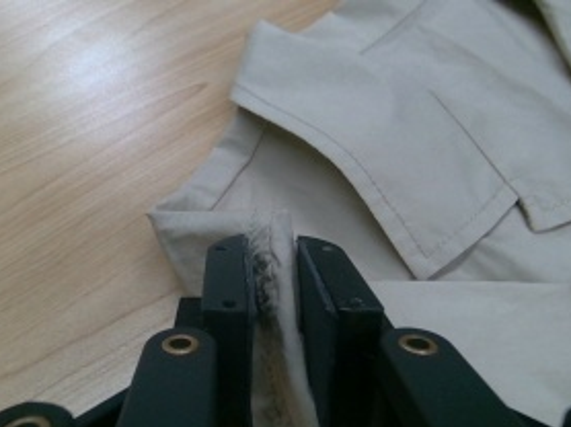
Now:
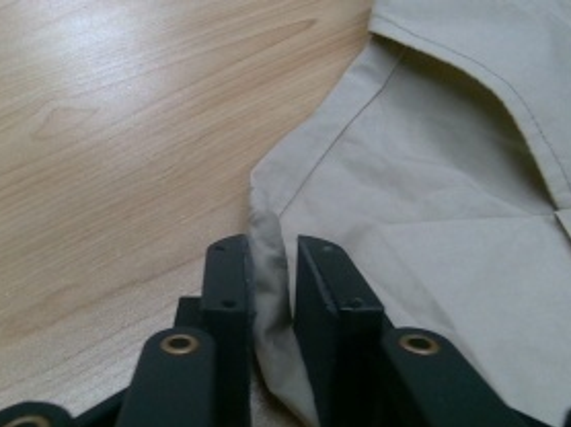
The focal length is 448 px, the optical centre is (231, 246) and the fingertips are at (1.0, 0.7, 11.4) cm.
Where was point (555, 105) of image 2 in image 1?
[398, 168]
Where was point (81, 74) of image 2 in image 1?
out of view
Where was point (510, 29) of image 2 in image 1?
[355, 93]
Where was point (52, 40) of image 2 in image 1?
out of view
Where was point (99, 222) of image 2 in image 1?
out of view
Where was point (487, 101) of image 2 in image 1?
[334, 168]
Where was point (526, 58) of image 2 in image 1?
[368, 122]
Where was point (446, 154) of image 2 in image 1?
[309, 222]
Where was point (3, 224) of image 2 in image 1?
out of view
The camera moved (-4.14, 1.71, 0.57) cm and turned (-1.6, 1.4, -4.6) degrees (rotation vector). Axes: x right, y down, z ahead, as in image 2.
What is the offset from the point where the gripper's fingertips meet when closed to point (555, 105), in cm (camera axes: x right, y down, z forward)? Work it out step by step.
Same point in image 1: (398, 168)
Lens distortion: small
Corrected for the turn = (398, 168) rotated by (1.6, -1.4, 4.6) degrees = (393, 169)
Disparity in x = 393 - 555 = -162 px
Pixels from centre = 393 - 231 = 162 px
Depth = (focal length × move right - pixels from centre × move ahead) / disparity = (448 × (-4.14) - 162 × 0.57) / (-162) = (-1854.72 - 92.34) / (-162) = -1947.06 / (-162) = 12.0 cm
Right of the camera = (x - centre x) × depth / focal length = (555 - 231) × 12.0 / 448 = 8.7 cm
Down from the camera = (y - centre y) × depth / focal length = (105 - 246) × 12.0 / 448 = -3.8 cm
Offset = (right, down, depth) - fingertips = (8.7, -3.8, 12.0) - (1.0, 0.7, 11.4) = (7.7, -4.5, 0.6) cm
Between the fingers? no
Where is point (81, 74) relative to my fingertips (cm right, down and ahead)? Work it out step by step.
Same point in image 1: out of view, so can't triangulate
Depth ≈ 14.9 cm
Right of the camera = (x - centre x) × depth / focal length = (81 - 231) × 14.9 / 448 = -5.0 cm
Down from the camera = (y - centre y) × depth / focal length = (74 - 246) × 14.9 / 448 = -5.7 cm
Offset = (right, down, depth) - fingertips = (-5.0, -5.7, 14.9) - (1.0, 0.7, 11.4) = (-6.0, -6.4, 3.5) cm
Between the fingers? no
